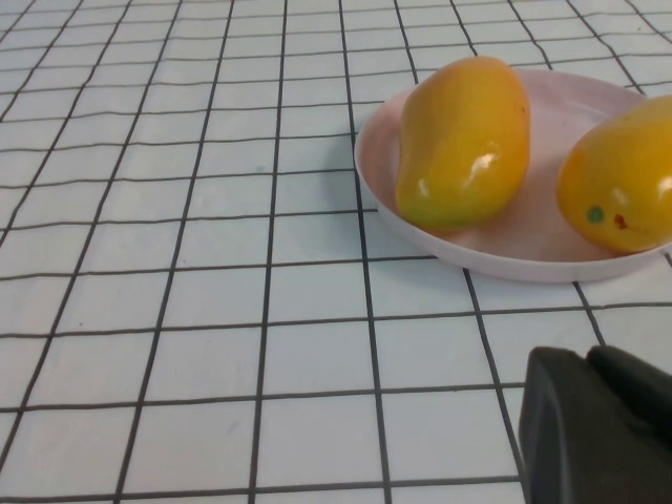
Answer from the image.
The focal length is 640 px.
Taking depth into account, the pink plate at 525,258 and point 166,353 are 17 cm apart.
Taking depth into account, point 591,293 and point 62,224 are 27 cm apart.
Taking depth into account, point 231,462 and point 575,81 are 31 cm apart.
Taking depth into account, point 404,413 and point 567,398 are 17 cm apart.
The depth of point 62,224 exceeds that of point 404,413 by 10 cm.
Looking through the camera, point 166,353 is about 28 cm away.
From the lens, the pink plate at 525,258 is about 31 cm away.
